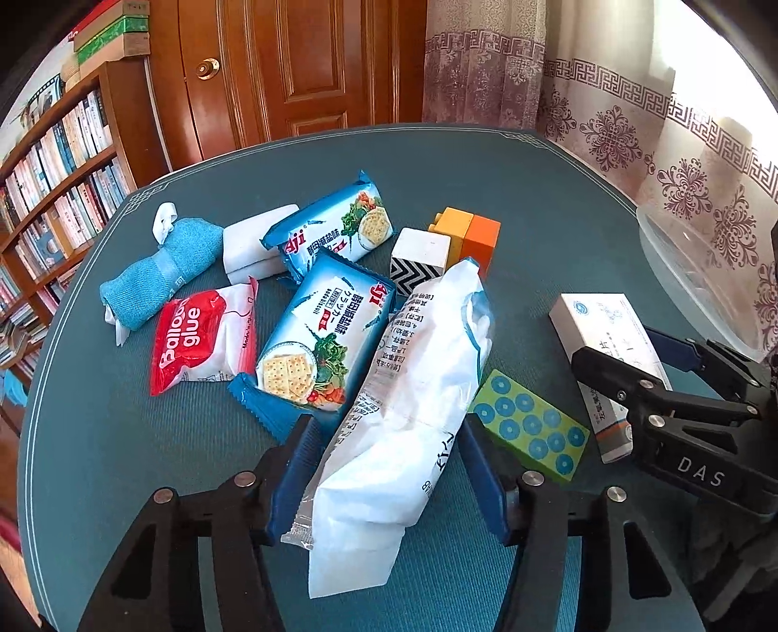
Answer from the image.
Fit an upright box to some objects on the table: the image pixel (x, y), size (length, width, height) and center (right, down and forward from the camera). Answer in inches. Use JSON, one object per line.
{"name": "red balloon glue packet", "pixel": [209, 335], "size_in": [2.7, 2.1, 1.0], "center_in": [-4.0, 0.5, 5.6]}

